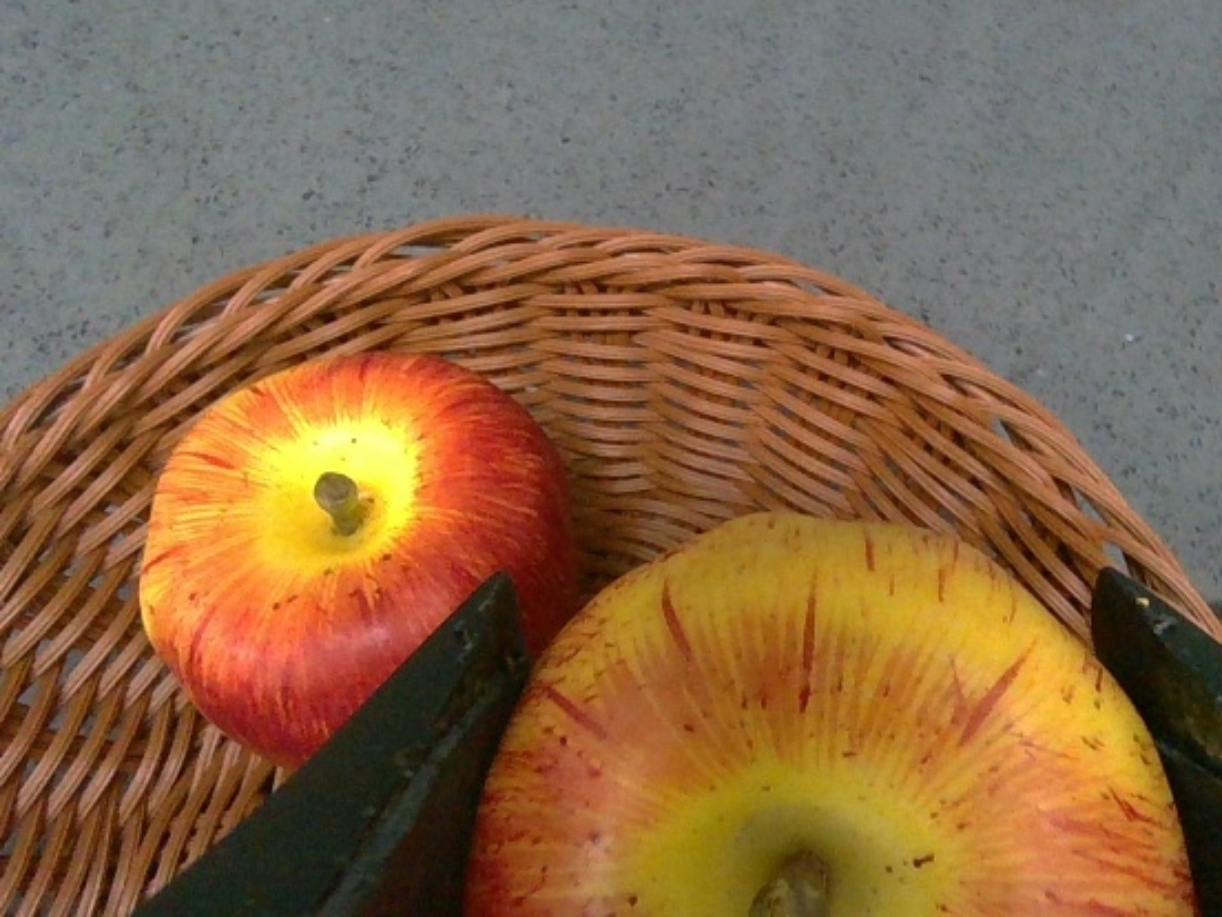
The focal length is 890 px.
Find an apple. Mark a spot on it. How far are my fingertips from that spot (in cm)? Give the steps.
Where the fingertips would meet: at (785, 584), depth ≈ 10.2 cm
Apple: at (817, 740), depth ≈ 7.3 cm
Ahead = object depth − fingertip depth = 7.3 − 10.2 = -2.9 cm
Right of the fingertips ≈ 0.0 cm
Down from the fingertips ≈ 0.7 cm
Total distance = √(ahead² + right² + down²) = √((-2.9)² + 0.0² + 0.7²) = 3.0 cm
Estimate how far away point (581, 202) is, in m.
0.283
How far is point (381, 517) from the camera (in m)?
0.134
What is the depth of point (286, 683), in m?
0.124
